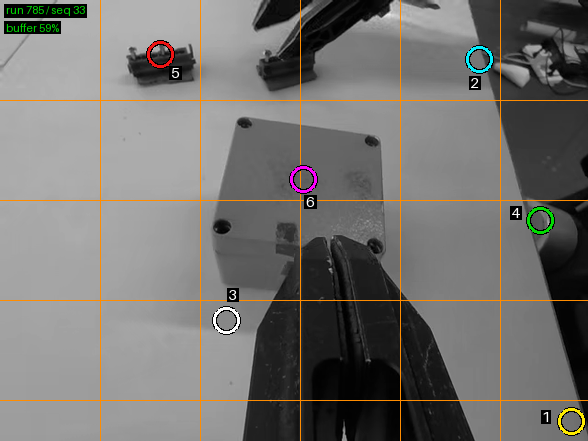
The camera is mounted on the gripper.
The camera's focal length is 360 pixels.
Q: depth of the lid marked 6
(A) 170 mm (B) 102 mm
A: (A)
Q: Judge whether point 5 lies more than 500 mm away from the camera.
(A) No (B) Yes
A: (A)
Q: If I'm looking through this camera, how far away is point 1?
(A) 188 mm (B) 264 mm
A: (A)
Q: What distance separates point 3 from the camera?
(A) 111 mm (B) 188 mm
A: (B)
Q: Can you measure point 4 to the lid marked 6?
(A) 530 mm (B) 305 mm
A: (B)
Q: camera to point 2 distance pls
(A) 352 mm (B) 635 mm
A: (A)
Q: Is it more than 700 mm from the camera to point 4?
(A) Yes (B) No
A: (B)
